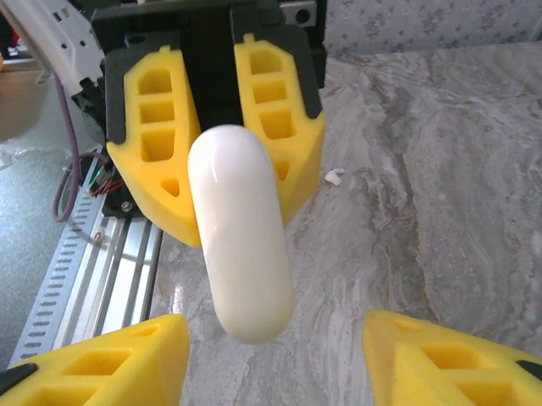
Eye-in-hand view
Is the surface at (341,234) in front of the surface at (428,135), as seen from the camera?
Yes
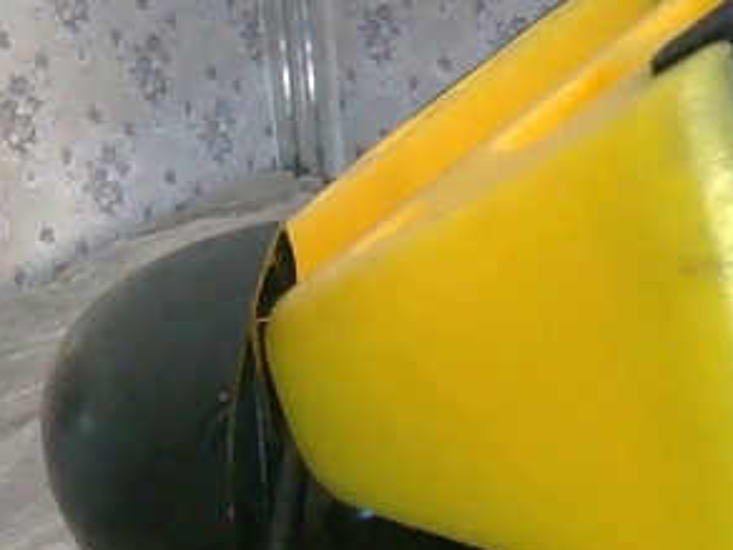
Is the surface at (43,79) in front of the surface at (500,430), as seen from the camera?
No
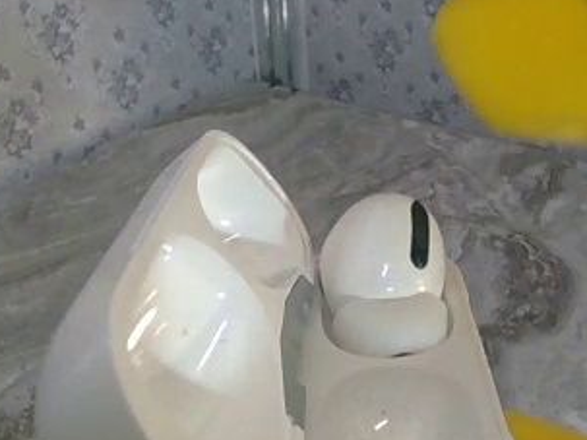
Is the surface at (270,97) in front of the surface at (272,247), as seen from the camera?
No
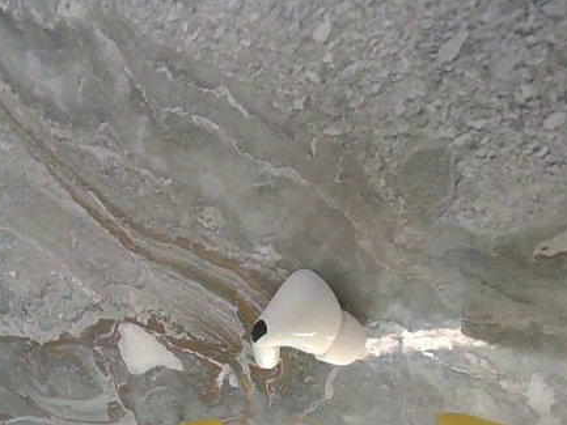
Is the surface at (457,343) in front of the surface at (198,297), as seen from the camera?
Yes
